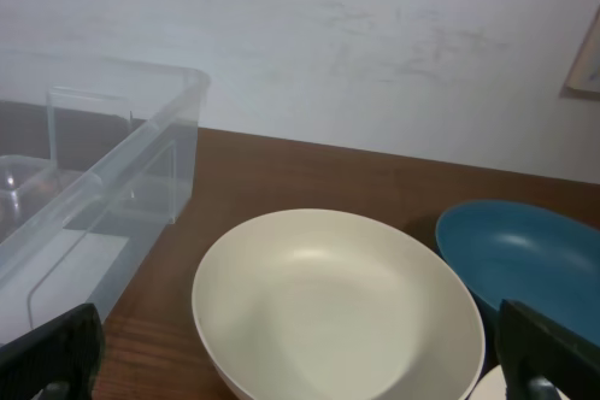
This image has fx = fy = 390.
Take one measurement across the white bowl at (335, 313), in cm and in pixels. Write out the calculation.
Real size ≈ 19.9 cm
Edges: (192, 304), (474, 304)
Size in pixels = 474 − 192 = 282 px
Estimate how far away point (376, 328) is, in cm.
31.3
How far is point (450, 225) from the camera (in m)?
0.40
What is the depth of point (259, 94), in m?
0.60
